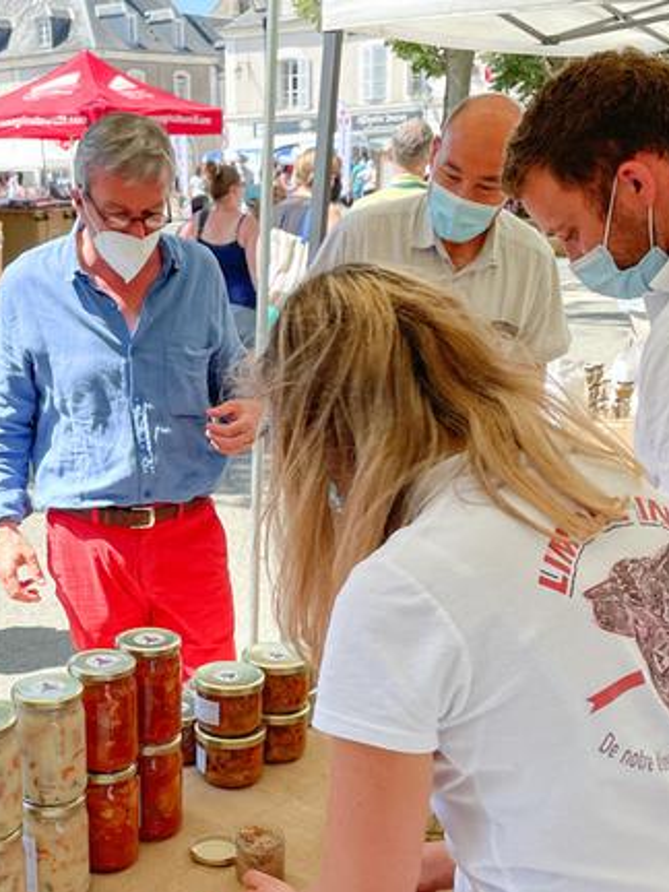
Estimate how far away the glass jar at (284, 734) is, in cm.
189.6
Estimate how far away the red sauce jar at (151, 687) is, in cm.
165.2
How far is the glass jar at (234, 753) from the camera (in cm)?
181.0
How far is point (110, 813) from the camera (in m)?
1.566
